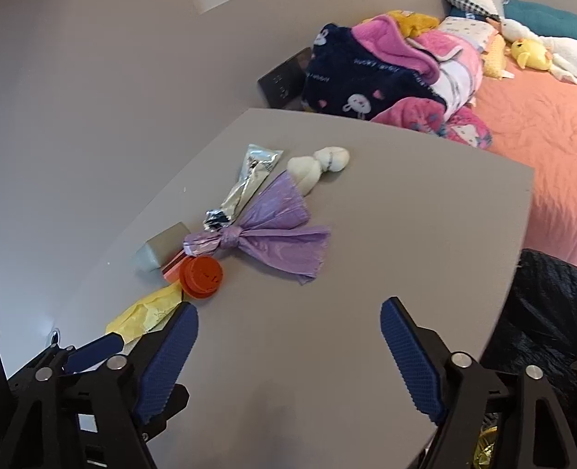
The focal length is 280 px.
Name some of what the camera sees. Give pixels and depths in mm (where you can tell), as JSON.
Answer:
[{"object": "white tissue ball", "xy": [315, 167], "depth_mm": 303}, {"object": "knotted purple plastic bag", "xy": [269, 237], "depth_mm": 283}, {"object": "flat grey table", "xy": [356, 334], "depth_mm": 207}, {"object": "round orange cap", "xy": [200, 276], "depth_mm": 254}, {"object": "black bin bag", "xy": [572, 325]}, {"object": "crinkly silver wrapper", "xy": [248, 182], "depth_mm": 335}]

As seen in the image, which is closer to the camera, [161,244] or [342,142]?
[161,244]

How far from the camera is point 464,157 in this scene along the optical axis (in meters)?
0.26

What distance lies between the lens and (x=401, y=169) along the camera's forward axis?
283 millimetres

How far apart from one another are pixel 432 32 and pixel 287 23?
1.343 feet

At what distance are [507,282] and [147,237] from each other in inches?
17.44

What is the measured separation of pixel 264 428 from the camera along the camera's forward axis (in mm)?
185

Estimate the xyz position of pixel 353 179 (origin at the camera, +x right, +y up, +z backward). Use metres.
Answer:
(0.072, 0.061, -0.300)

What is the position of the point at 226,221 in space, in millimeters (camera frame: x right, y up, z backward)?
(-67, 14, -301)

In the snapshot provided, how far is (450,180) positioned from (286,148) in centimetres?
22.2

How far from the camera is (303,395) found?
0.630ft

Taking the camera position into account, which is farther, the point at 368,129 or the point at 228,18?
the point at 228,18

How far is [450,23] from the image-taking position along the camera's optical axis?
912 mm

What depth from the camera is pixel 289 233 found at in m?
0.27

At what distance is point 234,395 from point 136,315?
0.14m

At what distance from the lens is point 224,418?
0.20m

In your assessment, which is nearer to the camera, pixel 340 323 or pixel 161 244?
pixel 340 323

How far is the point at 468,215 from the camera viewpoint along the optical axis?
0.22 metres
